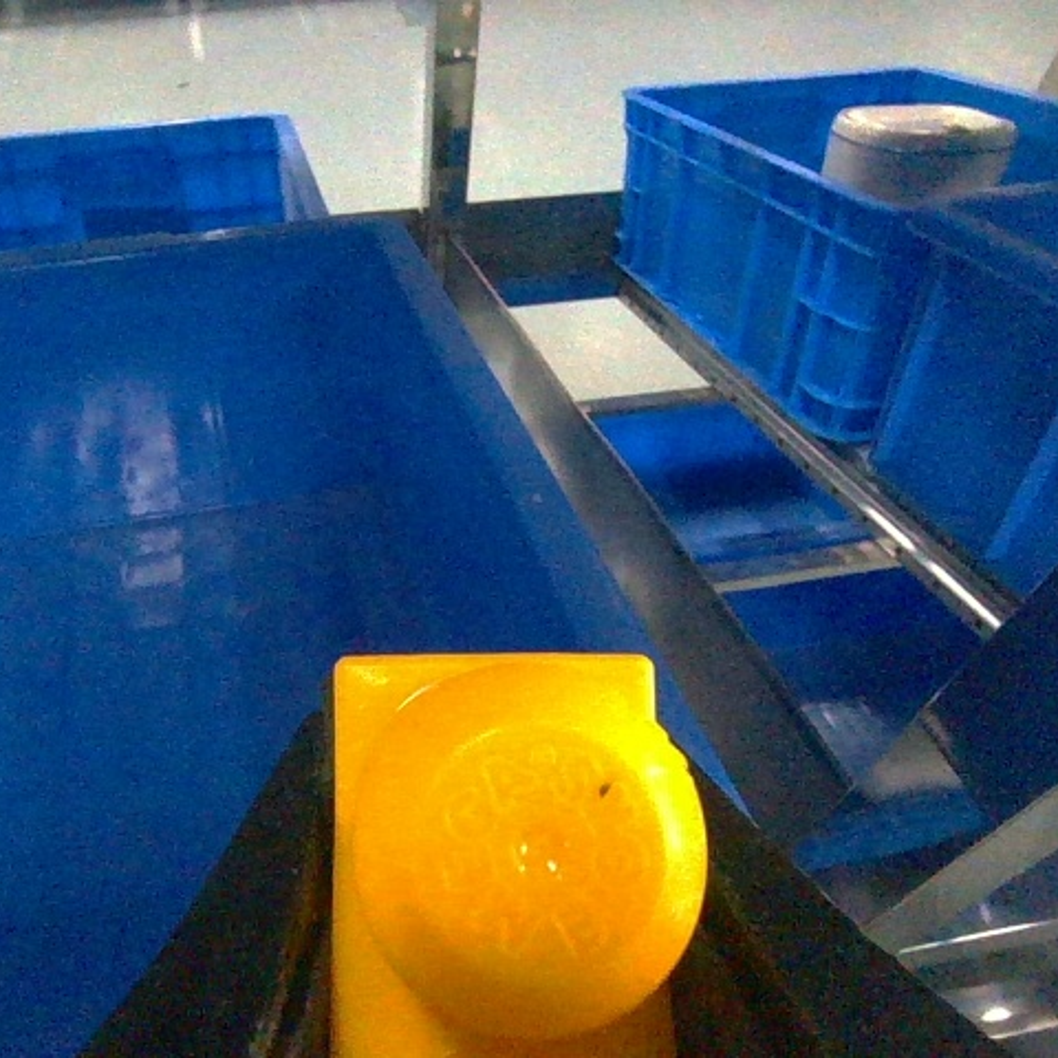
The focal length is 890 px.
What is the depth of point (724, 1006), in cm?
6.9
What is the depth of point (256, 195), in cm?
84.2
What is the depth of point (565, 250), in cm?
92.9
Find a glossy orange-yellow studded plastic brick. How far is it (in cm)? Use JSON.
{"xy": [516, 871], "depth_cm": 6.4}
